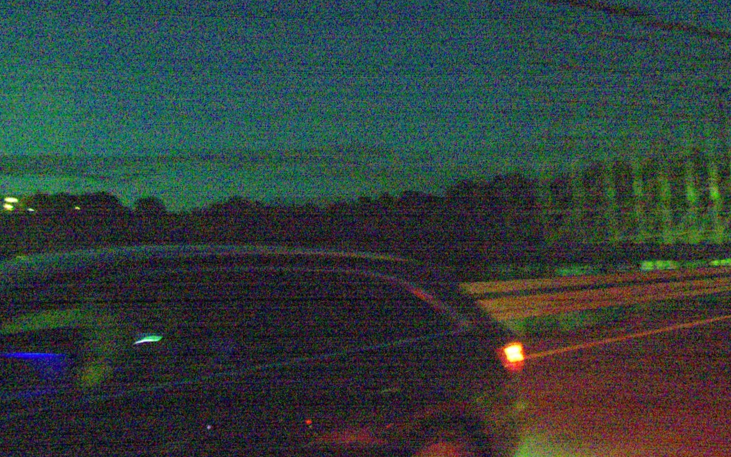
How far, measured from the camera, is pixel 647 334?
8.66 meters

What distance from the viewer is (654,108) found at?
36.3m

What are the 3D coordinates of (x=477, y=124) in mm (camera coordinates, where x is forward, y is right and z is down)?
(37561, 7350, -6491)

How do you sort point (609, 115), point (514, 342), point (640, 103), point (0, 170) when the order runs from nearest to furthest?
point (0, 170) → point (514, 342) → point (640, 103) → point (609, 115)

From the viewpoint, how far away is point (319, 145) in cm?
256

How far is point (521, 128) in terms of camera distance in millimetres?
35378

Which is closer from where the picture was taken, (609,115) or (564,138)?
(564,138)

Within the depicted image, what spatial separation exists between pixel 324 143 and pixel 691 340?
7713 mm

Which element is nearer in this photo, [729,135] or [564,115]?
[564,115]

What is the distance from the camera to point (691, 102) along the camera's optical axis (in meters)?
39.8

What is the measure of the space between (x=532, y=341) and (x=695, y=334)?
19648 millimetres

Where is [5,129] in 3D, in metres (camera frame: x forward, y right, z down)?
(5.17, -3.01, -0.80)

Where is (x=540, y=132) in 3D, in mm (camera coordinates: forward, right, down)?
(31882, 9792, -5112)

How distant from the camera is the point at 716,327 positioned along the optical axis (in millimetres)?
9350

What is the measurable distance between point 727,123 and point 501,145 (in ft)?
52.8

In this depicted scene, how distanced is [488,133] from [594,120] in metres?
7.85

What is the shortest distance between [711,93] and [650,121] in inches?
314

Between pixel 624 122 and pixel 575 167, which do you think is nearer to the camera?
pixel 575 167

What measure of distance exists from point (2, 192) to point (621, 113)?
40507mm

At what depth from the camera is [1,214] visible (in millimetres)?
4967

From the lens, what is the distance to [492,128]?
3578 centimetres

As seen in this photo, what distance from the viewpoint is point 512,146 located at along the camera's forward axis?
3815 centimetres

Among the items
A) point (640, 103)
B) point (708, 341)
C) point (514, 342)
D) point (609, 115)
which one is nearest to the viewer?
point (708, 341)
